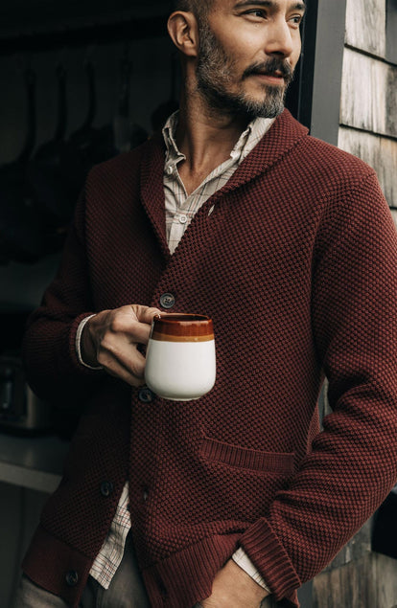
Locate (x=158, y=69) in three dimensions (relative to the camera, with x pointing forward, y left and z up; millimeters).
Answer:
(2539, 135, 797)

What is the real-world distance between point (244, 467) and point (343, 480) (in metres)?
0.18

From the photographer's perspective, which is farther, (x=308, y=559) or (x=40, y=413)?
(x=40, y=413)

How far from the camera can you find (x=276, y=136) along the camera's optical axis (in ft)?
4.34

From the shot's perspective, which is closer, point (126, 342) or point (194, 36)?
point (126, 342)

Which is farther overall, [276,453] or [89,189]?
[89,189]

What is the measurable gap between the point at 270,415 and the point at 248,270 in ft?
0.81

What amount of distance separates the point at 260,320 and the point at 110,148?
128cm

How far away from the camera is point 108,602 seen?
1272 mm

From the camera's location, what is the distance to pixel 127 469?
1288 mm

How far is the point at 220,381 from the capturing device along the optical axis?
1256mm

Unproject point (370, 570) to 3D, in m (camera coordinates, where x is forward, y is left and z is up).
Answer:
(1.89, -0.43, -0.67)

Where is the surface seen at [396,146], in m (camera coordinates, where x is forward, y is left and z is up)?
(1.89, -0.50, 0.40)

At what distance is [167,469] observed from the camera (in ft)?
4.05

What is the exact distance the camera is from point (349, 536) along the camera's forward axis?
119 cm

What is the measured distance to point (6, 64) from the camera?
9.48 ft

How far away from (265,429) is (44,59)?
2.01 m

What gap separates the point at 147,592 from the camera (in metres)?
1.23

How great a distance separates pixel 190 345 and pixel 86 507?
0.47m

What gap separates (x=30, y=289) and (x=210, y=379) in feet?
6.05

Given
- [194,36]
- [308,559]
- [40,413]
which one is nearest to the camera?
[308,559]

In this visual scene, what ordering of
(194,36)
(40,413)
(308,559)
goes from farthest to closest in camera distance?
(40,413) > (194,36) > (308,559)

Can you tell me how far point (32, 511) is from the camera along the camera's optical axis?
109 inches
